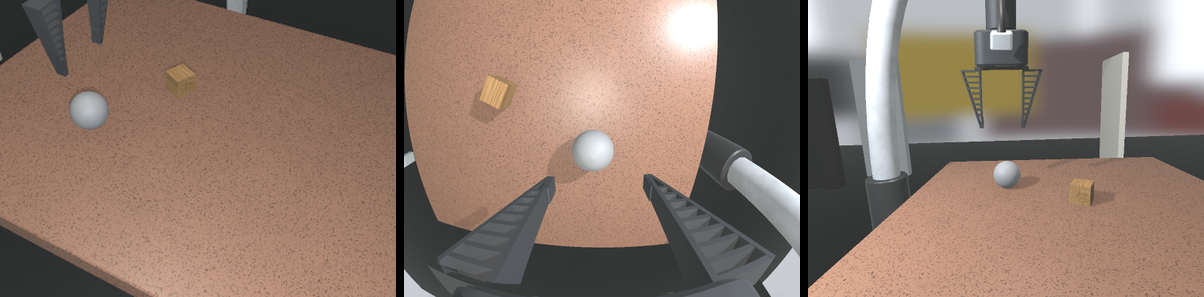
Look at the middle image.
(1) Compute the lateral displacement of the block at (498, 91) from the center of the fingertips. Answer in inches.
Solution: 5.1 left
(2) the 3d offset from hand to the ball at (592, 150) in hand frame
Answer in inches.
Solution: 0.3 left, 0.2 up and 2.9 forward
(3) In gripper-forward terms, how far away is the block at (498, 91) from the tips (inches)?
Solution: 3.3
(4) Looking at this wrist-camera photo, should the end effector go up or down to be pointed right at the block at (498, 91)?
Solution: up
